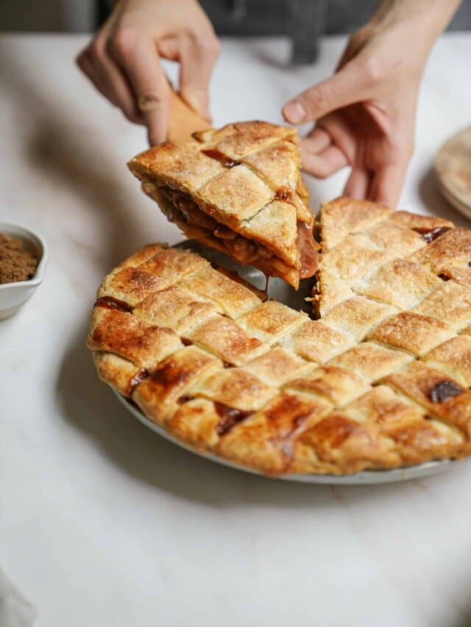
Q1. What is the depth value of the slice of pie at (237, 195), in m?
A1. 0.655 m

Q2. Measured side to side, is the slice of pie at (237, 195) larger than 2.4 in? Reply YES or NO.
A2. YES

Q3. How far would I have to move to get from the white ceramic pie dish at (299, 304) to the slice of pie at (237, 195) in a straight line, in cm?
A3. 8.2 cm

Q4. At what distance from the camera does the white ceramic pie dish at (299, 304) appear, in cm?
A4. 68.3 cm

